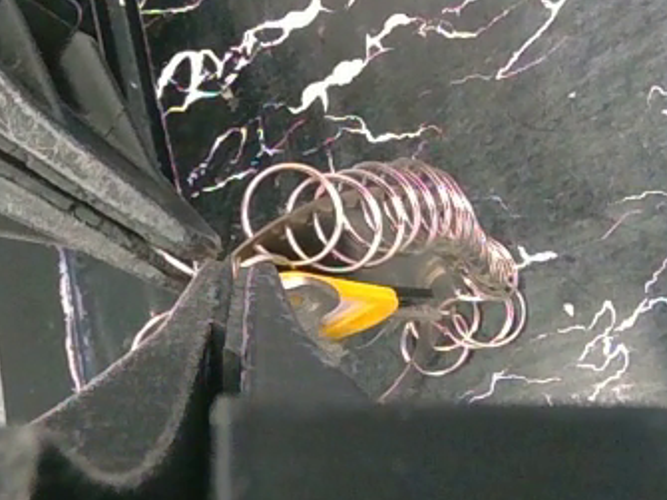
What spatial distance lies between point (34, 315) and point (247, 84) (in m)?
0.15

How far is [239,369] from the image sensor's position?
9.5 cm

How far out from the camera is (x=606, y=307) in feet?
0.87

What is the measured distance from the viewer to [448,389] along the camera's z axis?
28.8 centimetres

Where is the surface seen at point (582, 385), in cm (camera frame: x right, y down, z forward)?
(7.4, 4.0, 26.6)

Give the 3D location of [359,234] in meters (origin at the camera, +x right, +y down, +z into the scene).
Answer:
(0.005, -0.004, 0.186)

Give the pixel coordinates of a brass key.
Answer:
(335,301)

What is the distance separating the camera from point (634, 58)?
0.27 metres

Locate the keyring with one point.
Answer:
[391,214]

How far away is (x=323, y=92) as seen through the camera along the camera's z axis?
328 millimetres

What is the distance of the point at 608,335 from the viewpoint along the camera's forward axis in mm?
264

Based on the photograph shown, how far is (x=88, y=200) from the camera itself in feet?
0.52

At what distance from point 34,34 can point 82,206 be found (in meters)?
0.06

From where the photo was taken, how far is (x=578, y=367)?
0.876 feet

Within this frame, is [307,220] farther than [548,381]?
No

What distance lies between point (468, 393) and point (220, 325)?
0.19m

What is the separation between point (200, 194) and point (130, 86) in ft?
0.24

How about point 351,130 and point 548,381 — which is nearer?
point 548,381

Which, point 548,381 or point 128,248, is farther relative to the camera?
point 548,381
